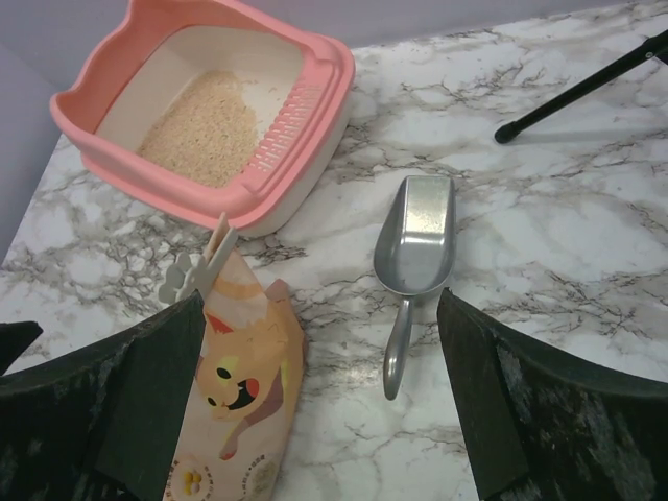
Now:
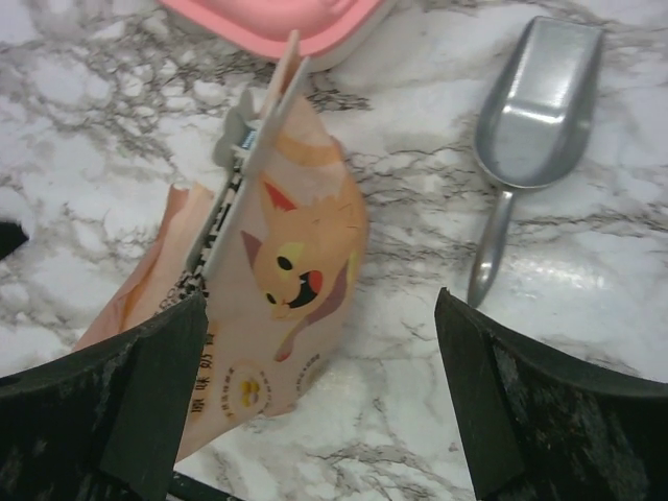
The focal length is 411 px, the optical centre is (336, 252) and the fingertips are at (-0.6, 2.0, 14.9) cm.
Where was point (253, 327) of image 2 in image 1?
[196, 425]
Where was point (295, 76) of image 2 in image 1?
[224, 239]
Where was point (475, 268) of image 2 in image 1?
[385, 364]
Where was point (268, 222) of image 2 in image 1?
[209, 342]
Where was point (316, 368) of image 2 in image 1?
[262, 469]
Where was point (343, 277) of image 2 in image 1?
[279, 383]
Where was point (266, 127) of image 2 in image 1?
[195, 273]
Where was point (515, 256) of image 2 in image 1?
[430, 352]
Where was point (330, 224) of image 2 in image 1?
[262, 341]
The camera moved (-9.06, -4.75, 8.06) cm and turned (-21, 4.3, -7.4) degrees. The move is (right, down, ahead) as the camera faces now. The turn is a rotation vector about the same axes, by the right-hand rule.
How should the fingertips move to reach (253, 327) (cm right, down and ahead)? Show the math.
Same point in image 1: (196, 425)
Lens distortion: small
With the camera's turn undone = (196, 425) rotated by (21, -4.3, 7.4) degrees = (161, 248)
Shift in x = 161 - 253 = -92 px
Pixels from centre = 161 - 336 = -175 px
Depth = (focal length * move right - pixels from centre * move ahead) / shift = (411 * (-9.06) - (-175) * 8.06) / (-92) = (-3723.66 - (-1410.5)) / (-92) = -2313.16 / (-92) = 25.1 cm
Right of the camera = (x - centre x) * depth / focal length = (253 - 336) * 25.1 / 411 = -5.1 cm
Down from the camera = (y - centre y) * depth / focal length = (327 - 252) * 25.1 / 411 = 4.6 cm
From the fingertips = (right, down, depth) - fingertips = (-5.1, 4.6, 25.1) - (-0.6, 2.0, 14.9) = (-4.5, 2.6, 10.2) cm
Between the fingers? no
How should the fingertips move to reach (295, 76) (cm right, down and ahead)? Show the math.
Same point in image 1: (224, 239)
Lens distortion: small
With the camera's turn undone = (224, 239) rotated by (21, -4.3, 7.4) degrees = (191, 58)
Shift in x = 191 - 295 = -104 px
Pixels from centre = 191 - 336 = -145 px
Depth = (focal length * move right - pixels from centre * move ahead) / shift = (411 * (-9.06) - (-145) * 8.06) / (-104) = (-3723.66 - (-1168.7)) / (-104) = -2554.96 / (-104) = 24.6 cm
Right of the camera = (x - centre x) * depth / focal length = (295 - 336) * 24.6 / 411 = -2.5 cm
Down from the camera = (y - centre y) * depth / focal length = (76 - 252) * 24.6 / 411 = -10.5 cm
From the fingertips = (right, down, depth) - fingertips = (-2.5, -10.5, 24.6) - (-0.6, 2.0, 14.9) = (-1.9, -12.5, 9.7) cm
Between the fingers? no
